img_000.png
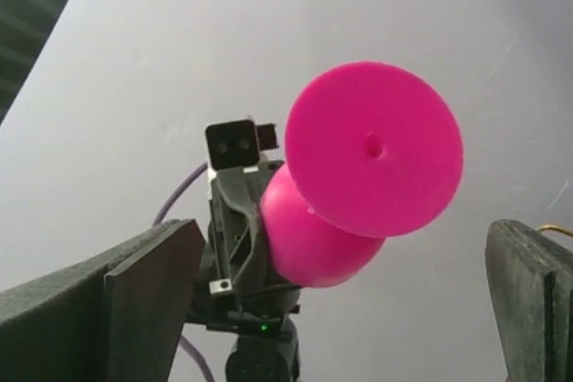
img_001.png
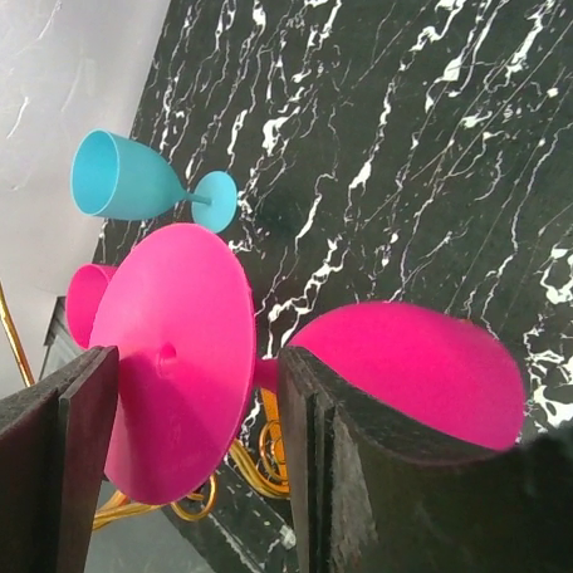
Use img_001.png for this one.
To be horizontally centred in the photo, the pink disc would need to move right.
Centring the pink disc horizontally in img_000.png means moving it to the left.
